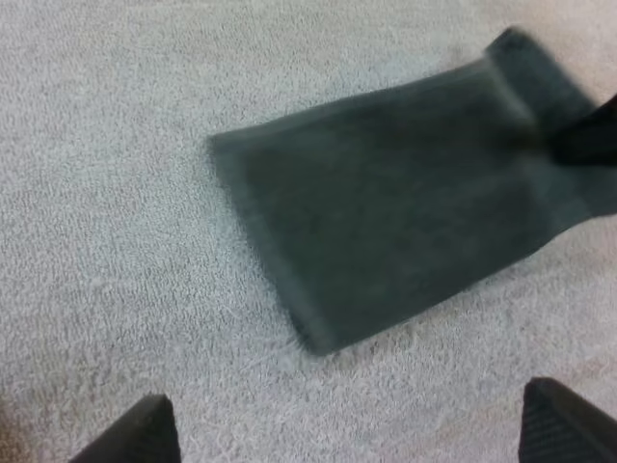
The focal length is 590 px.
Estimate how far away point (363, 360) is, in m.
0.354
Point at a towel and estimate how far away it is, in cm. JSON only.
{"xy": [386, 213], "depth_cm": 34.6}
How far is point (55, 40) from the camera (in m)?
0.320
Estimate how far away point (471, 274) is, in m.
0.396
